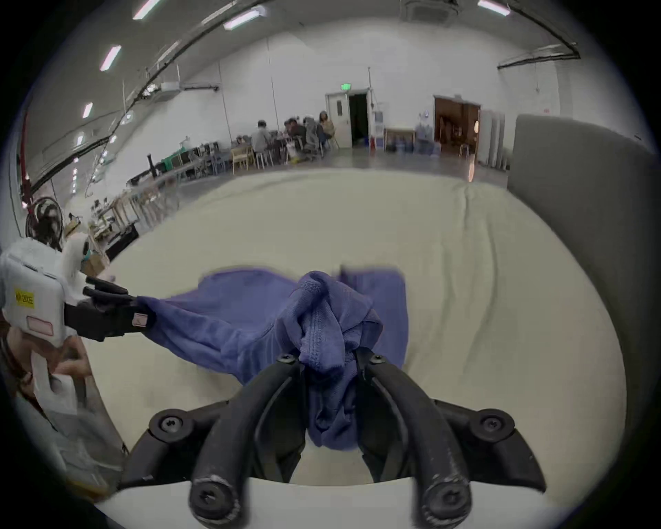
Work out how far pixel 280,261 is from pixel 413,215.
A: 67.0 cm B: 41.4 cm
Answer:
B
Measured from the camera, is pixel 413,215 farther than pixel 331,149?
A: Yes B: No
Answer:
B
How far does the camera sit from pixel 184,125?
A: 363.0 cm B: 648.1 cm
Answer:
B
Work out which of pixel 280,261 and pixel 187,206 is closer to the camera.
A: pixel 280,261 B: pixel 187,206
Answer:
A
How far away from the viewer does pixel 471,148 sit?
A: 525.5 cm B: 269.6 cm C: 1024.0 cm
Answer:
A
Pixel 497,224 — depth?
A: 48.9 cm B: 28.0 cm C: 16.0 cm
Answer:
A
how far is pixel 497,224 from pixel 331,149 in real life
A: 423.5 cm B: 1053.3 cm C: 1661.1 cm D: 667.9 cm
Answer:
D
